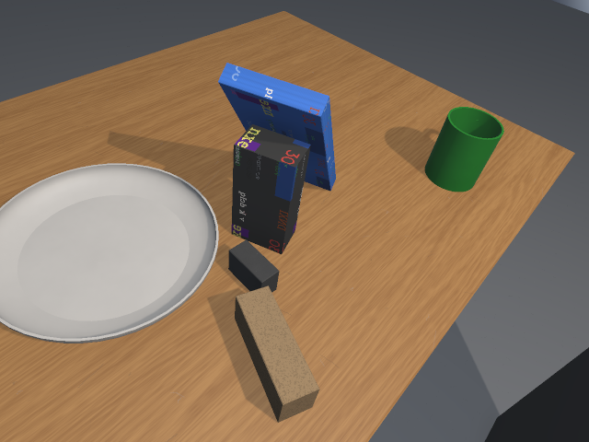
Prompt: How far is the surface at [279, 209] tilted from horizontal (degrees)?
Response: 90°

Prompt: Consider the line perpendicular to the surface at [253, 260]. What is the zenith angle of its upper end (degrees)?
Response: 0°

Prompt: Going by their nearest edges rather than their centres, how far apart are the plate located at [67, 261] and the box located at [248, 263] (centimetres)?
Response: 1.4 cm

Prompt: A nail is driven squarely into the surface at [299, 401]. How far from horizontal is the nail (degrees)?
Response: 1°

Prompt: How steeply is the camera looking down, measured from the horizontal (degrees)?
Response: 46°

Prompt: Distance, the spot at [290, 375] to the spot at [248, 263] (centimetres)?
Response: 13.1 cm

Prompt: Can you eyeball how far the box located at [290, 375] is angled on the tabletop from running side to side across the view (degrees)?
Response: 65°

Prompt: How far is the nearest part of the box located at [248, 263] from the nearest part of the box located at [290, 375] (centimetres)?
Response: 1.0 cm

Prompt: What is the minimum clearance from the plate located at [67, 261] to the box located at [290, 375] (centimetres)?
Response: 4.4 cm

